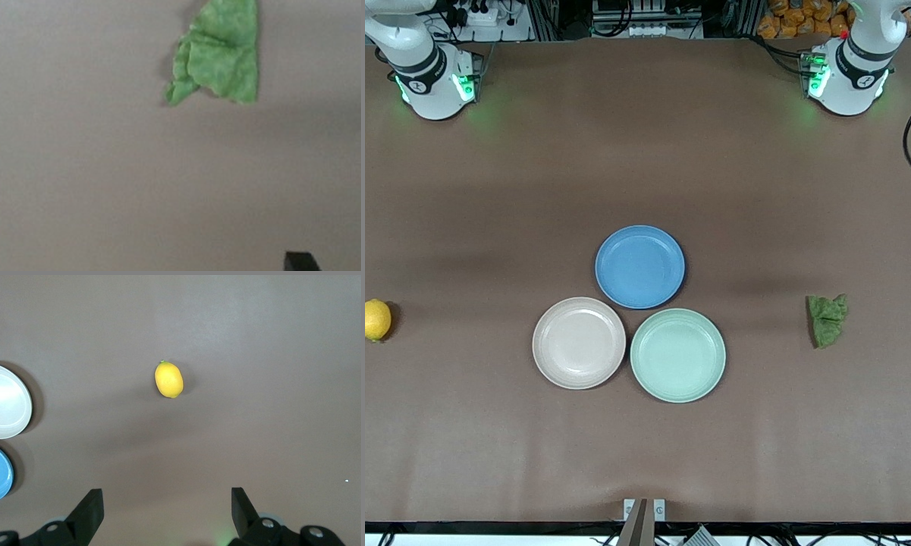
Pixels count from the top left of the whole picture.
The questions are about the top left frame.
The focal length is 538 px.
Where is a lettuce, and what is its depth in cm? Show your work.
Location: (220, 46)
Edges: (180, 40), (258, 40)
Span in the image = 258 − 180 = 78 px
True span ≈ 6.9 cm
Distance = focal length × true span / span in the image = 538 × 6.9 / 78 = 47.6 cm
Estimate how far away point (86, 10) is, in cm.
48.9
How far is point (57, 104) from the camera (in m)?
0.504
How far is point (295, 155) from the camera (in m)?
0.515
